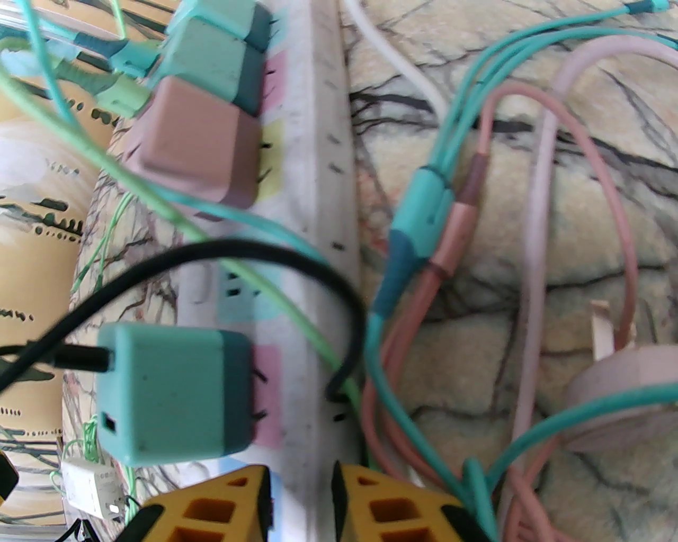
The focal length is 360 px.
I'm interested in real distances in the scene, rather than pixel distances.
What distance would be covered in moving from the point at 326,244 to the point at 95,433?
0.36 m

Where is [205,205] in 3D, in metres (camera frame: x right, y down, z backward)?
(-0.033, -0.023, -0.112)

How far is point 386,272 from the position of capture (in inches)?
3.78

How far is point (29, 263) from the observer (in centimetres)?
44.1

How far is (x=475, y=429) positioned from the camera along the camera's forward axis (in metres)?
0.09

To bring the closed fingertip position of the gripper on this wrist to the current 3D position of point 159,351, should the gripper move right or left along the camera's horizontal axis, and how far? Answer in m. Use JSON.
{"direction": "left", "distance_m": 0.040}

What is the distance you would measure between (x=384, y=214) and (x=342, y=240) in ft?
0.07

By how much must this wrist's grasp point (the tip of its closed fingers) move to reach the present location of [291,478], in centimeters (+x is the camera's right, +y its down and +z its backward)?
(-0.6, 1.2, -0.3)

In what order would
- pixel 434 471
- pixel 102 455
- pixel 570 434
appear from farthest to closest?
pixel 102 455 > pixel 434 471 > pixel 570 434

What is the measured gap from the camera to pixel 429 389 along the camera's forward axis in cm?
10.3

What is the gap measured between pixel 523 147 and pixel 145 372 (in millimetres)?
130

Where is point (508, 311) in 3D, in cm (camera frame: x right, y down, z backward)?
(6.0, 1.1, -9.1)

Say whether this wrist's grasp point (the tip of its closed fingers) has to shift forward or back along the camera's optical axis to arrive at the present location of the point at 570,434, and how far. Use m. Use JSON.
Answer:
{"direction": "back", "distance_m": 0.022}

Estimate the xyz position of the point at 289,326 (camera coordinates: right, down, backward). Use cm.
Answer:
(-0.5, 1.5, -10.5)

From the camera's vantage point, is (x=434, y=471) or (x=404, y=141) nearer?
(x=434, y=471)

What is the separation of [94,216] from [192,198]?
38.8 centimetres

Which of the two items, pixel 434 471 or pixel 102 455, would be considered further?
pixel 102 455

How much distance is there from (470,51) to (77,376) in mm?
498

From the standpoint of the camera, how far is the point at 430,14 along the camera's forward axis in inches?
4.78

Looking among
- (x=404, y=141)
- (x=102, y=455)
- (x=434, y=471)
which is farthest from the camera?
(x=102, y=455)

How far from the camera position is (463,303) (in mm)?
101

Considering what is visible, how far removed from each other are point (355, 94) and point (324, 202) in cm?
6.9

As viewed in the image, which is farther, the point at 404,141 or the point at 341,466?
the point at 404,141

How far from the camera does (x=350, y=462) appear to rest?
0.10 m

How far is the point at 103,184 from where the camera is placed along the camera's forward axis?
408 millimetres

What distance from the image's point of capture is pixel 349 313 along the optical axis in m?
0.10

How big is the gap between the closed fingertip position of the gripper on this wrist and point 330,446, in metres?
0.009
